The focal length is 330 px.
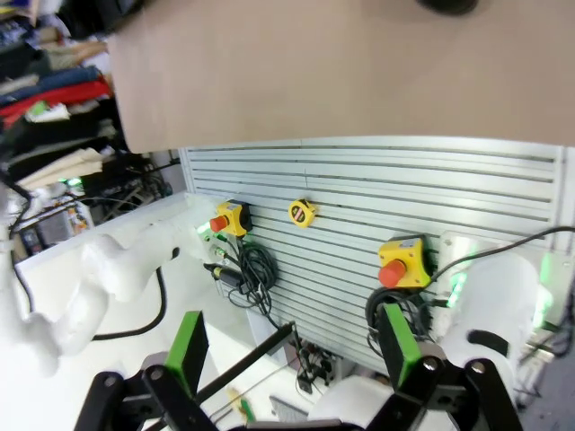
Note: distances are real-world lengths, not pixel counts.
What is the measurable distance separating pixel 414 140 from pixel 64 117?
1.710 m

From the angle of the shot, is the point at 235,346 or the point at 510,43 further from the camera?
the point at 235,346

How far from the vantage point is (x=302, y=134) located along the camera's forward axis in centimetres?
46.9

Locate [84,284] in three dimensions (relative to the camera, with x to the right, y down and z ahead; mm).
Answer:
(-506, 153, 700)

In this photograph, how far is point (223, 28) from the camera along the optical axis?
1.585ft

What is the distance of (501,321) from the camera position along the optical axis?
1.099 feet

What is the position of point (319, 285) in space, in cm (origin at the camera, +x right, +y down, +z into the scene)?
(8.0, 15.4, 80.0)

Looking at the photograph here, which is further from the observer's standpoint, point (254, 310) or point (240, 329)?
point (240, 329)

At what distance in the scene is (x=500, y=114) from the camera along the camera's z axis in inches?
10.84

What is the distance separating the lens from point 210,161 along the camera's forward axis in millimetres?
910

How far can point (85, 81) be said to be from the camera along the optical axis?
148.9cm

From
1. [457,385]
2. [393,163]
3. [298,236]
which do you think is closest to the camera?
[457,385]

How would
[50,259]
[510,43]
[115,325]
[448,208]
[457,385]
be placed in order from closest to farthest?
[457,385] → [510,43] → [448,208] → [50,259] → [115,325]

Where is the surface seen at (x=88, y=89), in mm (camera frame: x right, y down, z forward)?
(-1130, -762, 1510)

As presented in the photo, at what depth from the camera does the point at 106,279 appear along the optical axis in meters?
0.709

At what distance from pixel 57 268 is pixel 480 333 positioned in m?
1.900

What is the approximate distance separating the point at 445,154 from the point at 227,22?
1.365 ft

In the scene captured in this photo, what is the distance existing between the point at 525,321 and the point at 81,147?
1977mm

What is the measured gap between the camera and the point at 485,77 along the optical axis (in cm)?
27.0

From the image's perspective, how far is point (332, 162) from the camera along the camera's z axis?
62.6 cm

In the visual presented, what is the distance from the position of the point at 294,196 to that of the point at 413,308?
0.355 metres

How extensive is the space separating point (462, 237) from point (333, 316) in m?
0.420

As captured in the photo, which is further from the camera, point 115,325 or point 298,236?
point 115,325
